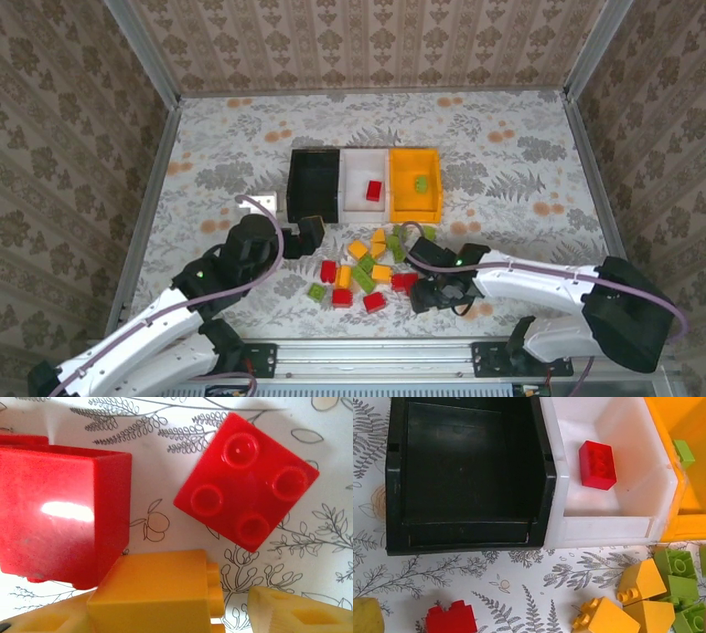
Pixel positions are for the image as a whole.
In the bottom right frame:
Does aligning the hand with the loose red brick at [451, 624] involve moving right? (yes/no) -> No
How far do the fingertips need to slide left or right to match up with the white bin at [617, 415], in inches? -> 3.5 in right
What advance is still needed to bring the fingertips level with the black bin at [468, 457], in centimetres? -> 23.4 cm
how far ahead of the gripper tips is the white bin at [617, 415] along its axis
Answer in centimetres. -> 29.9 cm
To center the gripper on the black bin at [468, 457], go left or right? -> Left
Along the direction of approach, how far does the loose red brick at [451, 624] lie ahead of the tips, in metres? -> 0.088 m
